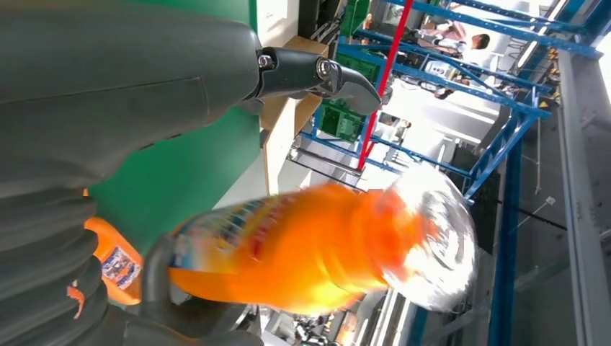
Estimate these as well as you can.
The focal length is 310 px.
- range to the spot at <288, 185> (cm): 178.6
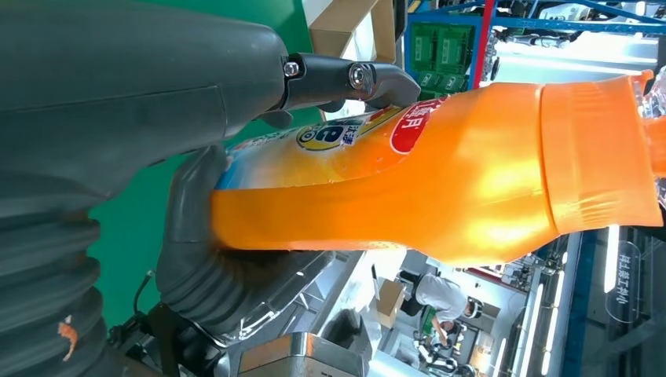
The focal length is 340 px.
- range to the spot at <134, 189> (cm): 49.9
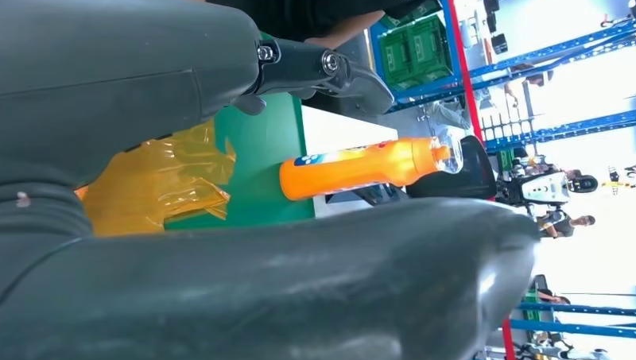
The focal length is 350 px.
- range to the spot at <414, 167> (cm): 52.1
